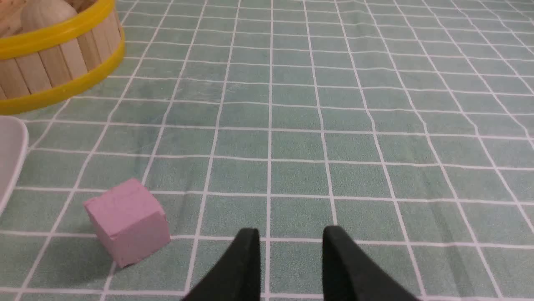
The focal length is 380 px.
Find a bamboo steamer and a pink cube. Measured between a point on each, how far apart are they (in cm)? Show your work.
Bamboo steamer: at (61, 45), depth ≈ 32.0 cm
Pink cube: at (125, 211), depth ≈ 21.1 cm
Difference in the image plane ≈ 15.5 cm
Depth difference = 32.0 − 21.1 = 10.9 cm
Distance = √(difference in the image plane² + depth difference²) = √(15.5² + 10.9²) = 18.9 cm
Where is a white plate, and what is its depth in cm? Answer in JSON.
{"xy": [13, 131], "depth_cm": 27.9}
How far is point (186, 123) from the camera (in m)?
0.33
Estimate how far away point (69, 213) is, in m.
0.25
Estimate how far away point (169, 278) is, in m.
0.22
